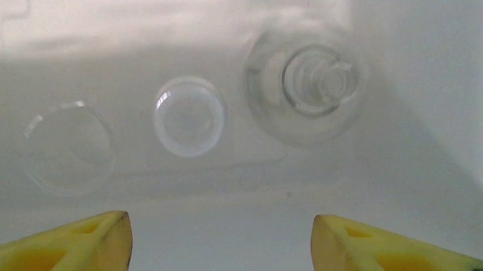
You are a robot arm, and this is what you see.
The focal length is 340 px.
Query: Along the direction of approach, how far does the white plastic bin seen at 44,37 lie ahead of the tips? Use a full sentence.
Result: In the pointing direction, the distance still to close between the jaws and the white plastic bin seen at 44,37 is 0.161 m.
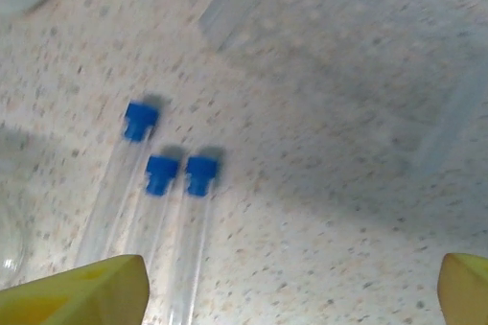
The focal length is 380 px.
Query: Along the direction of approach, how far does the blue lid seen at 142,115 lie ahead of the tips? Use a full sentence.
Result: In the pointing direction, the distance still to close between the jaws and the blue lid seen at 142,115 is 0.115 m.
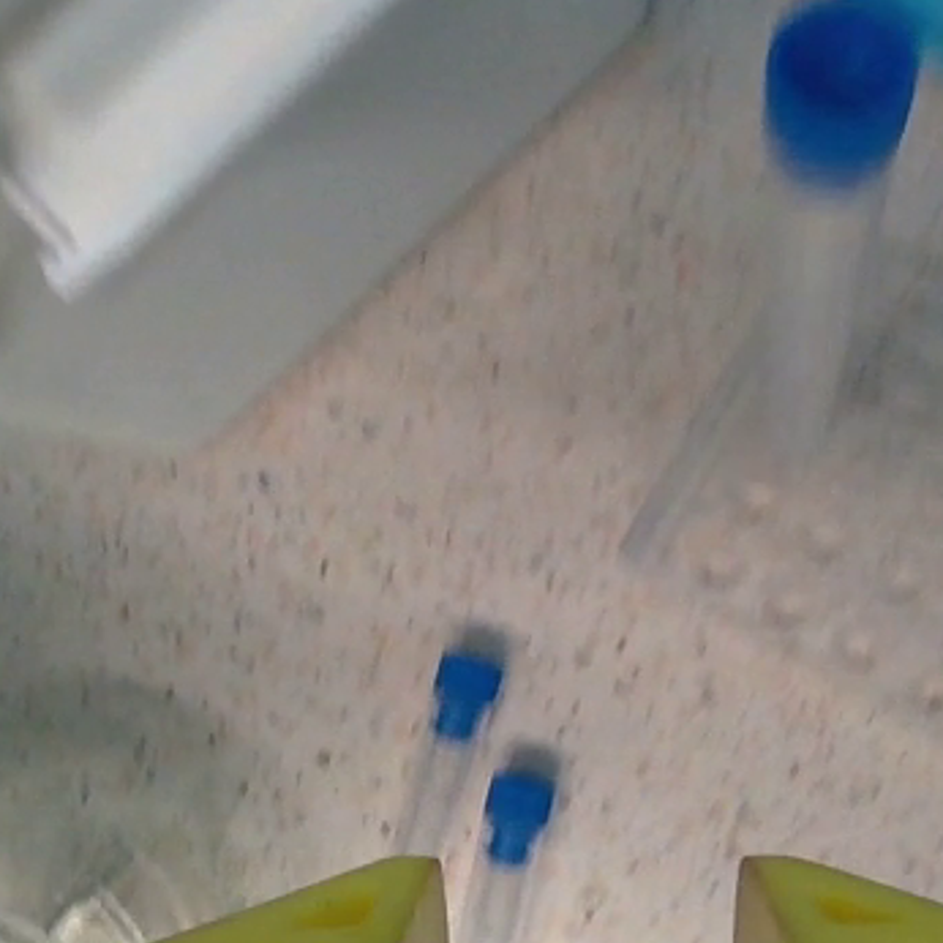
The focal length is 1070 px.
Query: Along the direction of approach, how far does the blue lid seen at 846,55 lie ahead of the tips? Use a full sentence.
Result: In the pointing direction, the distance still to close between the jaws and the blue lid seen at 846,55 is 0.048 m.
